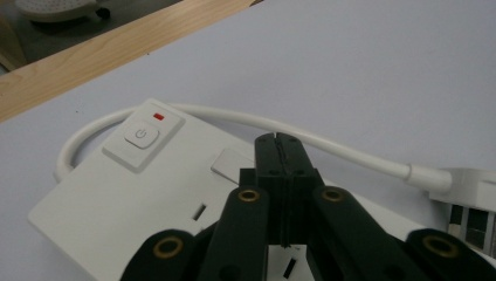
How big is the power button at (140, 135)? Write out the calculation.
True size ≈ 1.3 cm
Edge pixels: (135, 144), (147, 123)
Size in the image = sqrt((147 - 135)^2 + (144 - 123)^2) = 24 px
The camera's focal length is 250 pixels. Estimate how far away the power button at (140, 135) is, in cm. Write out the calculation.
Distance from the camera = focal length * true size / size in the image = 250 * 1.3 / 24 = 13.5 cm
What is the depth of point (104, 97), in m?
0.19
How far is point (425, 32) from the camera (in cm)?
21.2
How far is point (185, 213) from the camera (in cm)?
11.2
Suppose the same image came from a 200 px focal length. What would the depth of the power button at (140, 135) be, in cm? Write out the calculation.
Distance from the camera = focal length * true size / size in the image = 200 * 1.3 / 24 = 10.8 cm
